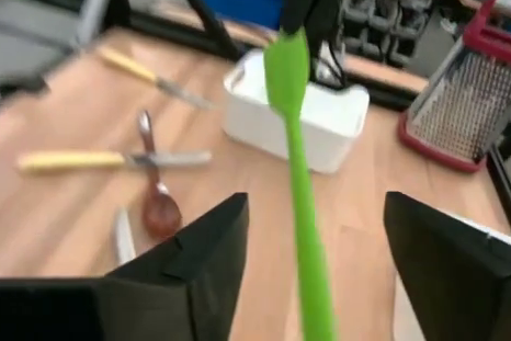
**For the cream-handled knife located at (x=56, y=160), what's the left/right correction for the gripper? Roughly is fine. Don't use digits.**
twenty-seven centimetres left

**What's the camera's distance to the green spoon? Roughly is fine. Don't use digits.**
twenty-one centimetres

**how much further forward from fingertips to the cream-handled knife located at (x=56, y=160)
Roughly is fine. Don't use digits.**
twenty-eight centimetres

**left/right + up/down from the gripper axis to the green spoon
Roughly is fine. Don't use digits.**
one centimetre left and three centimetres up

